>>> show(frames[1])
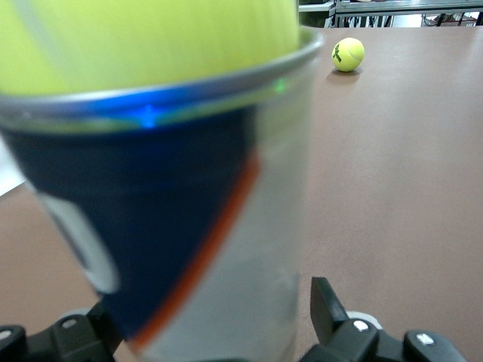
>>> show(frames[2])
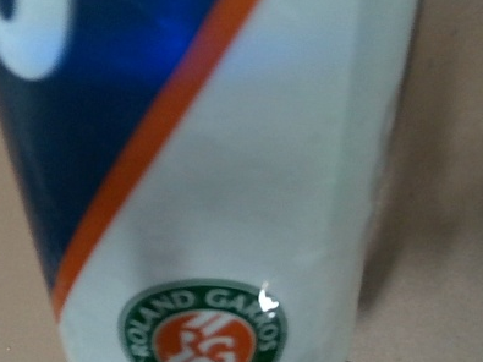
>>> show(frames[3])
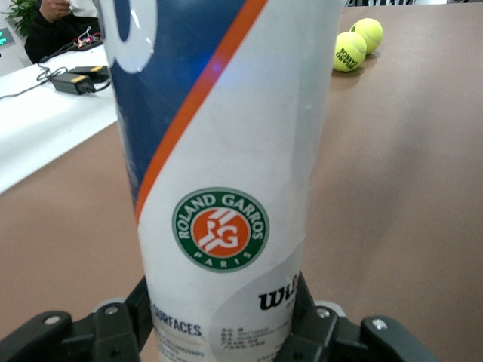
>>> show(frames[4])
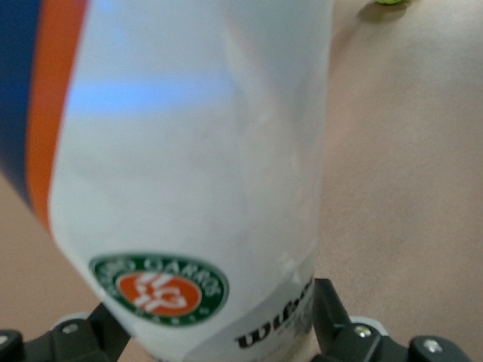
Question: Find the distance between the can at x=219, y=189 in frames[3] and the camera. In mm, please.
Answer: About 77mm

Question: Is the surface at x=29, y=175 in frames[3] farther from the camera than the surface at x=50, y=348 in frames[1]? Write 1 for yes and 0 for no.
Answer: 1

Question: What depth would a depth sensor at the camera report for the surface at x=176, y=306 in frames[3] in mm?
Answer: About 100mm

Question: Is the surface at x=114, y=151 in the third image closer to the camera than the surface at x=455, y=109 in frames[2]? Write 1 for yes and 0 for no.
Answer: 0

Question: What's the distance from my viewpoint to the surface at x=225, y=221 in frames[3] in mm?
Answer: About 81mm

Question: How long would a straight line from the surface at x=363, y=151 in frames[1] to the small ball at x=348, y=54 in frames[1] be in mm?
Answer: About 341mm

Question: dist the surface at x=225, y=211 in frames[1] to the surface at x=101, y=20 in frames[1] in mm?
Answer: About 89mm

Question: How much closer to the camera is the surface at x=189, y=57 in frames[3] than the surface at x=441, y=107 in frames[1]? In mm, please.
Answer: 418mm

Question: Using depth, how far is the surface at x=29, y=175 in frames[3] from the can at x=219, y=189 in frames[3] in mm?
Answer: About 472mm

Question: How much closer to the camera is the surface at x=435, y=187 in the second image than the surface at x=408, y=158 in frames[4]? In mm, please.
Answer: 131mm

